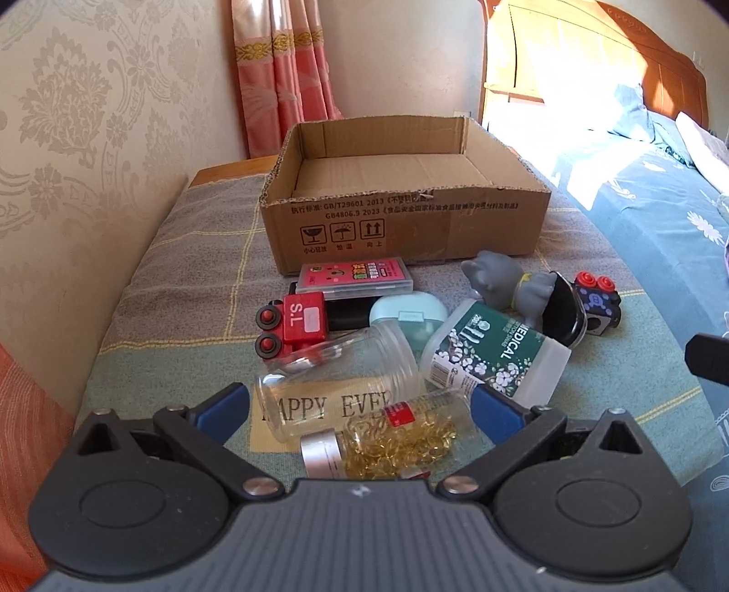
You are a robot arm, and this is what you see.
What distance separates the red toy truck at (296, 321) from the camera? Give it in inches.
9.1 in

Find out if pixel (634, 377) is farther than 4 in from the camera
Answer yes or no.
yes

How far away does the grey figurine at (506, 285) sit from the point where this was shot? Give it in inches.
9.4 in

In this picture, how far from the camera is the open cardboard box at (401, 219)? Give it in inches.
10.6 in

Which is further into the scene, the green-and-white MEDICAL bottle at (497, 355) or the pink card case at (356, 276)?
the pink card case

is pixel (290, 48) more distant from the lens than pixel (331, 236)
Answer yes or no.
yes

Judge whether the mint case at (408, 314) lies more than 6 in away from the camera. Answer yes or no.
yes

